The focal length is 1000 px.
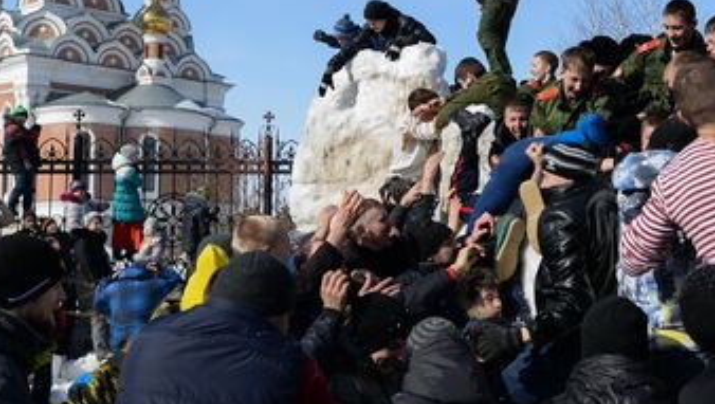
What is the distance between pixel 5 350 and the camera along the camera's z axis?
2.89 m

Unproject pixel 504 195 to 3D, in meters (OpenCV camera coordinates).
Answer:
(0.70, -0.03, 4.66)

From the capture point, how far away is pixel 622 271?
3302 millimetres

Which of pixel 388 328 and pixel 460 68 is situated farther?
pixel 460 68

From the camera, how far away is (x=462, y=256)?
13.6 feet

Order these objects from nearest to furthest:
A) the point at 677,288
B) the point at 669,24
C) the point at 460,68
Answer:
the point at 677,288 < the point at 669,24 < the point at 460,68

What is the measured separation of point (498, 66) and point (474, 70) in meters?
0.42

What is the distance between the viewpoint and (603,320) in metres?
2.70

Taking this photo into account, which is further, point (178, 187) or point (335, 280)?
point (178, 187)

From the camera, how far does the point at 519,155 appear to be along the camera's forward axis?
4.63 m

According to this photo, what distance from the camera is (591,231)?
142 inches

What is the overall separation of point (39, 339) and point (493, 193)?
2.31 meters

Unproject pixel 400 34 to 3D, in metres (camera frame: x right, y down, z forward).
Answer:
(0.47, -1.79, 10.61)

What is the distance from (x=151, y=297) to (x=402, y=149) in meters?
3.90

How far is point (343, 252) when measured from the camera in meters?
4.14

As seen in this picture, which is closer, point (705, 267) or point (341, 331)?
point (705, 267)

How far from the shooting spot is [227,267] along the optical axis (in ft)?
9.69

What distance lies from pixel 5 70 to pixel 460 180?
40921mm

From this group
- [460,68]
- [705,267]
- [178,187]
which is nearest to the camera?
[705,267]

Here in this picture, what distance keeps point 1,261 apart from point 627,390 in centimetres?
180

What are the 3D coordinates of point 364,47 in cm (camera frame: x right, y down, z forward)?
(9, -170, 1092)

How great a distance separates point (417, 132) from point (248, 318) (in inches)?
272

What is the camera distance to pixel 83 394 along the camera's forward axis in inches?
134
